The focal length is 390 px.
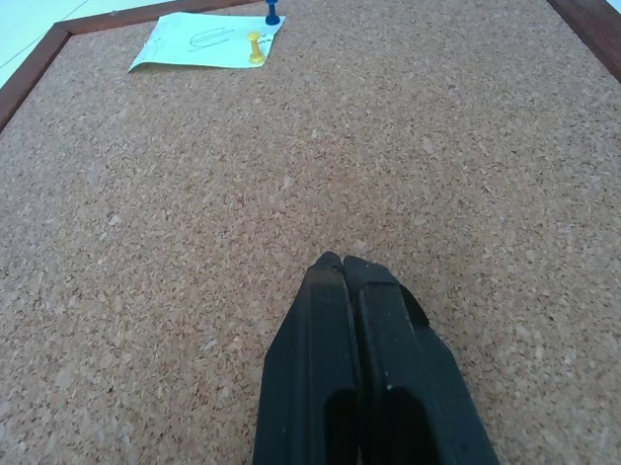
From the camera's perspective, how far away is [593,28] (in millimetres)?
154

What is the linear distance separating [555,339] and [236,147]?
116mm

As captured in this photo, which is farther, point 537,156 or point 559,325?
point 537,156

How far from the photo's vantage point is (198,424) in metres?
0.088

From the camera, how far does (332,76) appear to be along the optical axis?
0.165m

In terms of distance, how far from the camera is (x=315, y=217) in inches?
4.74

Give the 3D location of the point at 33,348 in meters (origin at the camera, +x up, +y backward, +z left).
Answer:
(-0.032, -0.107, 0.077)

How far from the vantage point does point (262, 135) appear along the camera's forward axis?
14.9 centimetres

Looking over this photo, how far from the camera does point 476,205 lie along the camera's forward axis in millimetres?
114

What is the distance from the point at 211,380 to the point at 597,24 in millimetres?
192

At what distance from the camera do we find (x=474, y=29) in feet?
0.562

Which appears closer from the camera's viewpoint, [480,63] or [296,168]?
[296,168]

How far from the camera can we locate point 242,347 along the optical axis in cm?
9.8

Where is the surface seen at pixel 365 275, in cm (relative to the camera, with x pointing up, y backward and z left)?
(-1.0, -8.8, -1.2)

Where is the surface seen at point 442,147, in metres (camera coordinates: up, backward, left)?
(0.028, -0.130, -0.044)

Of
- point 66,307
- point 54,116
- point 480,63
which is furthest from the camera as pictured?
point 54,116

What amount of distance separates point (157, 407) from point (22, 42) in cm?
29.7

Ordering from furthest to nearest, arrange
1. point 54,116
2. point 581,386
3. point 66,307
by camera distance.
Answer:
point 54,116
point 66,307
point 581,386

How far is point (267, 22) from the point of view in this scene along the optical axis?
203mm

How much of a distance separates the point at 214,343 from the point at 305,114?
0.094m

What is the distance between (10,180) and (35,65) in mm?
98

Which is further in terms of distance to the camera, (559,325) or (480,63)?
(480,63)

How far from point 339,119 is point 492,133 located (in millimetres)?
53
